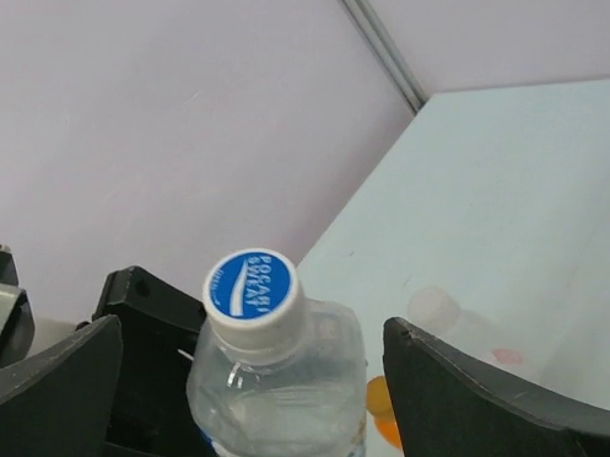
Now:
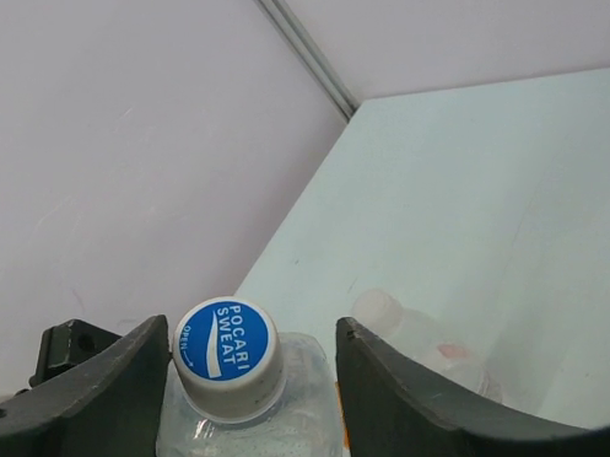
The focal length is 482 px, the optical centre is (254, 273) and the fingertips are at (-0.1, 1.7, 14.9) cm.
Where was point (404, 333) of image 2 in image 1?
[459, 333]
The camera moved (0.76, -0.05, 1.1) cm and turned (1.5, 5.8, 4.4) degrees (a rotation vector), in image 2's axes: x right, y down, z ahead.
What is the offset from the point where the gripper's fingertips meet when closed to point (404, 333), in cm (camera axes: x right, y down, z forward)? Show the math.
In image 1: (459, 333)
Lens distortion: small
Without the rotation = (459, 333) rotated by (-1.5, -5.8, -4.4) degrees = (408, 330)
Parallax in x = 408 - 404 = 4 px, too small to triangulate
Depth ≈ 34.5 cm
Right of the camera = (x - centre x) · depth / focal length = (404 - 254) · 34.5 / 482 = 10.7 cm
Down from the camera = (y - centre y) · depth / focal length = (333 - 273) · 34.5 / 482 = 4.3 cm
From the fingertips = (right, down, depth) - fingertips = (10.7, 4.3, 34.5) - (-0.1, 1.7, 14.9) = (10.8, 2.6, 19.6) cm
Between the fingers? no
